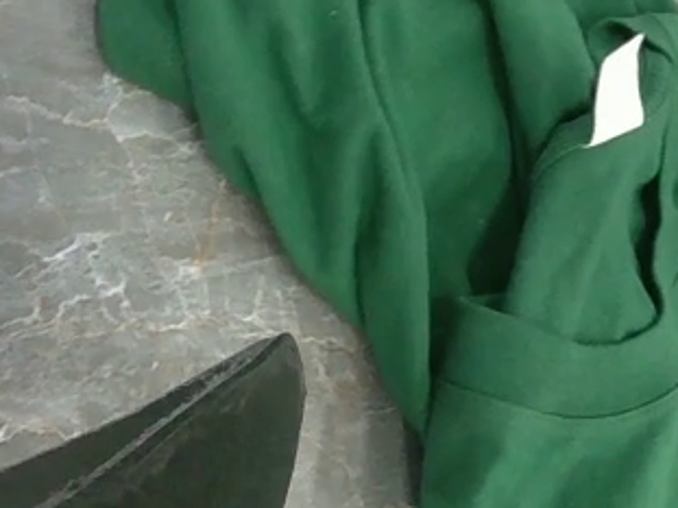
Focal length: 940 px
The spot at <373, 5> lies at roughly 28.0 centimeters from the camera.
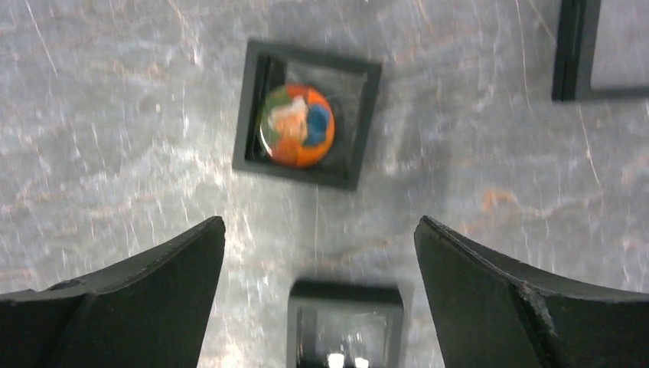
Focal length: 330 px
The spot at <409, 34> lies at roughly 17.9 centimeters from the camera.
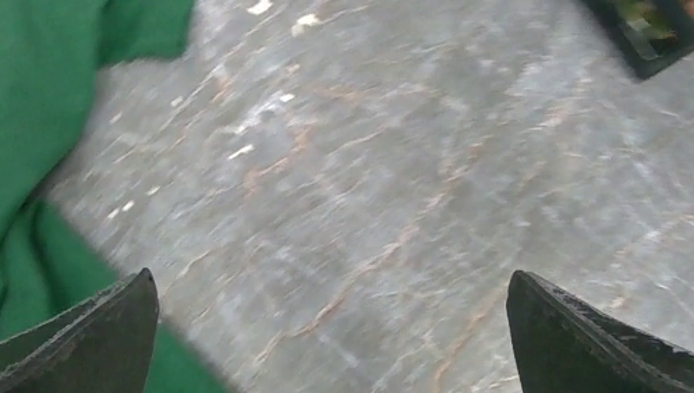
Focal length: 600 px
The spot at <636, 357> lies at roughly 9.2 centimeters from the camera.
